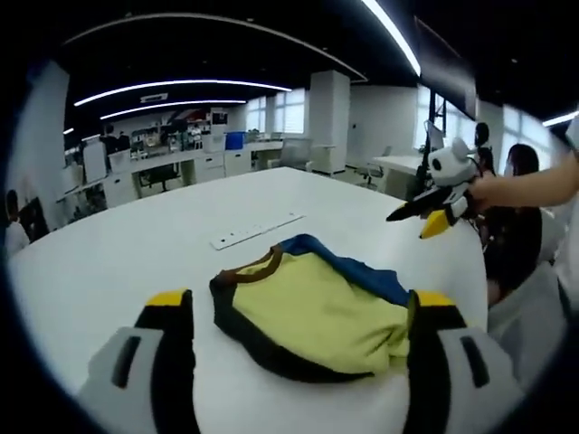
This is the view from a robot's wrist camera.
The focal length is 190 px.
Q1. I'd like the distance from the camera to the spot at pixel (207,169). Round it. Spell it out.
A1. Two hundred nine centimetres.

Q2. I'd like the distance from the camera to the spot at pixel (148,155). Round it. Spell it out.
A2. Two hundred sixty-one centimetres.

Q3. I'd like the distance from the camera to the spot at pixel (157,244). Round it. Spell it out.
A3. Forty centimetres.

Q4. I'd like the distance from the camera to the spot at pixel (185,126). Round it. Spell it out.
A4. Four hundred fifty-five centimetres.

Q5. I'd like the distance from the camera to the spot at pixel (322,358). Round it. Spell it out.
A5. Sixteen centimetres.

Q6. I'd like the distance from the camera to the spot at pixel (407,99). Round it. Spell it out.
A6. Three hundred sixty-eight centimetres.

